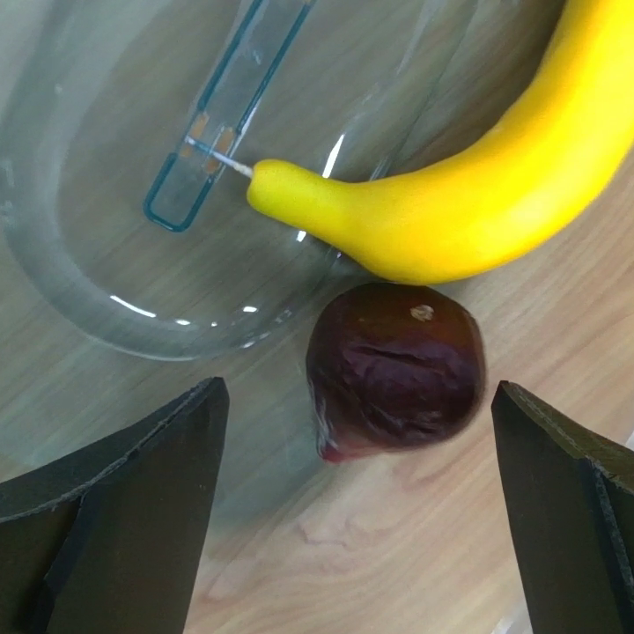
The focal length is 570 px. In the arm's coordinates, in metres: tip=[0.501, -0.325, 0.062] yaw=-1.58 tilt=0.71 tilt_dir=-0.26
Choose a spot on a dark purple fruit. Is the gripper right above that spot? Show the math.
Dark purple fruit: at (396, 349)
Going straight down, the gripper lands at: (360, 395)
Gap right in the image: about 0.009 m
Gap up in the image: about 0.012 m
Image right, in the arm's axes = (cos(yaw), sin(yaw)) = (cos(-1.58), sin(-1.58)) = (-0.009, -1.000)
Image up, in the arm's axes = (-sin(yaw), cos(yaw)) = (1.000, -0.009)
Move = gap right * image right + gap up * image up = 0.009 * (-0.009, -1.000) + 0.012 * (1.000, -0.009) = (0.012, -0.009) m
Target = tip + move = (0.501, -0.325) + (0.012, -0.009) = (0.513, -0.334) m
Distance to move = sqrt(0.012^2 + (-0.009)^2) = 0.015 m
Lined up (within 0.02 m)? 0.015 < 0.02, so yes
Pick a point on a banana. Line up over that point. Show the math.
Banana: at (436, 223)
Going straight down, the gripper lands at: (360, 395)
Gap right in the image: about 0.020 m
Gap up in the image: about 0.044 m
Image right, in the arm's axes = (cos(yaw), sin(yaw)) = (cos(-1.58), sin(-1.58)) = (-0.009, -1.000)
Image up, in the arm's axes = (-sin(yaw), cos(yaw)) = (1.000, -0.009)
Move = gap right * image right + gap up * image up = 0.020 * (-0.009, -1.000) + 0.044 * (1.000, -0.009) = (0.044, -0.020) m
Target = tip + move = (0.501, -0.325) + (0.044, -0.020) = (0.545, -0.345) m
Distance to move = sqrt(0.044^2 + (-0.020)^2) = 0.048 m
Lined up before the move (within 0.02 m)? 0.048 >= 0.02, so no
